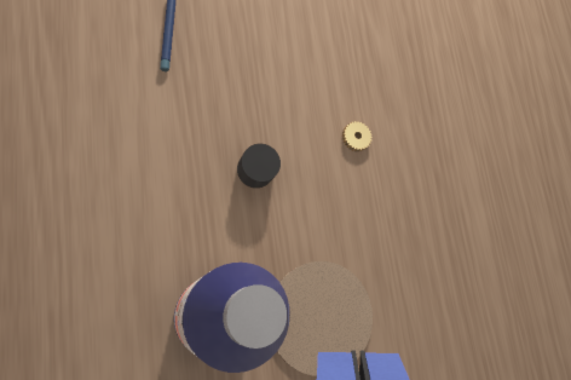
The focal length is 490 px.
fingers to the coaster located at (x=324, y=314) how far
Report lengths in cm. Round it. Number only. 34
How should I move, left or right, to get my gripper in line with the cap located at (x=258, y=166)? left
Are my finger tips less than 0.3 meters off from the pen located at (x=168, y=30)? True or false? False
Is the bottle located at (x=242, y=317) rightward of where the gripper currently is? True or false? False
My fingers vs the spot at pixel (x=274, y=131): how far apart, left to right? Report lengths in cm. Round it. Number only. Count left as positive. 5
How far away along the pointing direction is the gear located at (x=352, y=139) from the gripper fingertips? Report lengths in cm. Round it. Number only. 38
